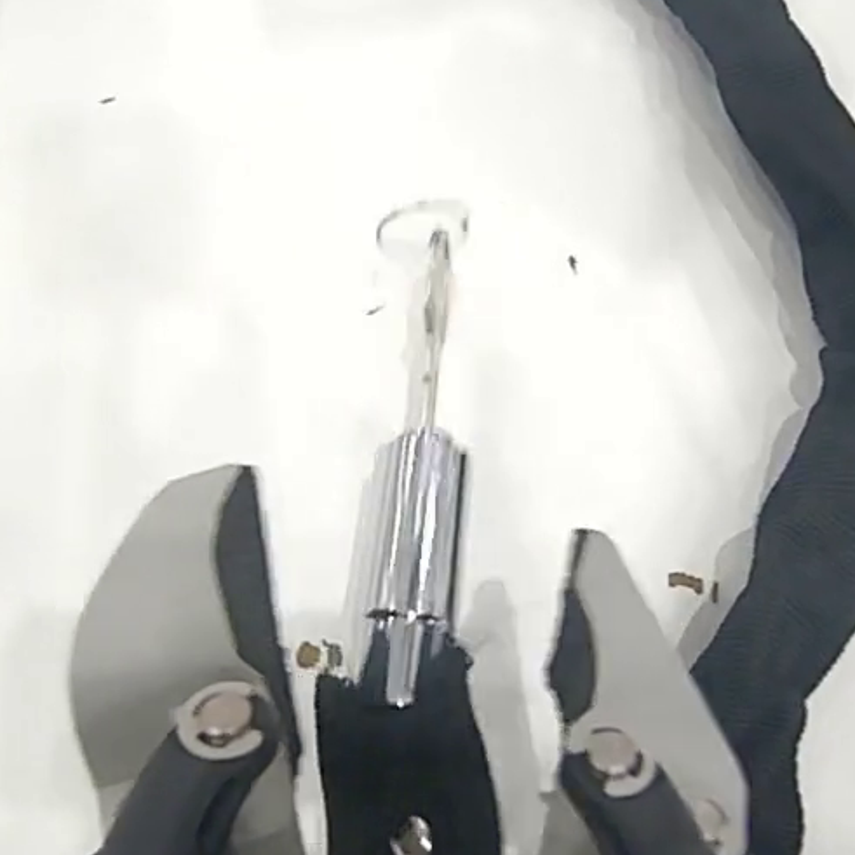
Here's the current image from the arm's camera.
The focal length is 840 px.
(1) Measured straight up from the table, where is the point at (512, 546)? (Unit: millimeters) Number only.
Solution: 0
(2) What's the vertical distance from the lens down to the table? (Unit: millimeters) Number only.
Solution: 170
